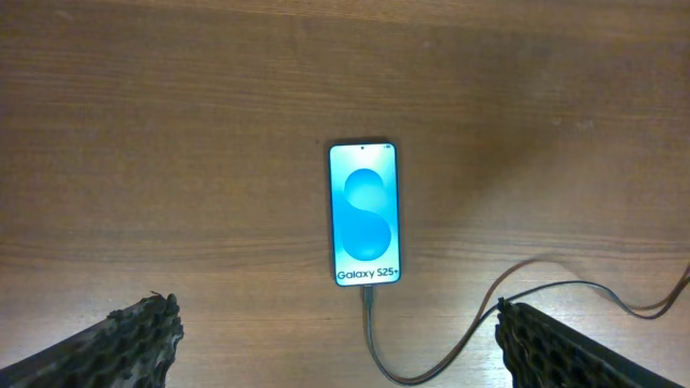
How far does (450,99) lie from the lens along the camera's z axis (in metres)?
0.403

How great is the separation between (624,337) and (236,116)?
1.816 ft

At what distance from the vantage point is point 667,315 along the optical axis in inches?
17.85

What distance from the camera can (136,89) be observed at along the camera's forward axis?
363mm

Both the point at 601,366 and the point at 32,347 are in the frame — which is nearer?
the point at 601,366

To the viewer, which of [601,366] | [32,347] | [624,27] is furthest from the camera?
[624,27]

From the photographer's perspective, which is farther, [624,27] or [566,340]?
[624,27]

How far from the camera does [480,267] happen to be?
0.420 meters

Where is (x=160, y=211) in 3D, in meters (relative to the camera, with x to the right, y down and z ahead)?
(-0.199, 0.018, 0.373)

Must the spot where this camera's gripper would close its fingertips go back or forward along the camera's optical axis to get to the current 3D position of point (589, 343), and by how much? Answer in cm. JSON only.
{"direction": "back", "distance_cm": 2.4}

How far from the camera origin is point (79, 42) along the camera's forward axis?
1.162ft

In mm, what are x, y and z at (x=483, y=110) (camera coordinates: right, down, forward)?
(161, -99, 408)

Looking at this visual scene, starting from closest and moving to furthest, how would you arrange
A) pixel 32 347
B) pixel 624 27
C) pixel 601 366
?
pixel 601 366, pixel 32 347, pixel 624 27

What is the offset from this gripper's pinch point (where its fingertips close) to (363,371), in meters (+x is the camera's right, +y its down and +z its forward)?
(0.022, 0.174, 0.315)

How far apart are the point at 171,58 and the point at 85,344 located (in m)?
0.371

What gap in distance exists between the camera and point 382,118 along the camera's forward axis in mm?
395

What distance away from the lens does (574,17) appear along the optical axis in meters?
0.414

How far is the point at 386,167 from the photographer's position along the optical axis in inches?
15.31

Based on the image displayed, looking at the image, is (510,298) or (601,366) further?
(510,298)

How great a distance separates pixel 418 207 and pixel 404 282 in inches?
3.54

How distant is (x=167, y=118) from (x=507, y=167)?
1.270ft

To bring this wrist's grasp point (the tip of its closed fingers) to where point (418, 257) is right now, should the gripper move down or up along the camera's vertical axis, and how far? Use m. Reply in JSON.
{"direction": "down", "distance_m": 0.039}

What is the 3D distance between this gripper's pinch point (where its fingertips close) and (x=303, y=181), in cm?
30.1

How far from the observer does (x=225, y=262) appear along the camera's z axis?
0.384 meters

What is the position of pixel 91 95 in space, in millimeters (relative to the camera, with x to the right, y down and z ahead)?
(-263, -103, 359)

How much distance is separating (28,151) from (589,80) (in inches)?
24.88

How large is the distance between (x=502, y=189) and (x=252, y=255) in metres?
0.301
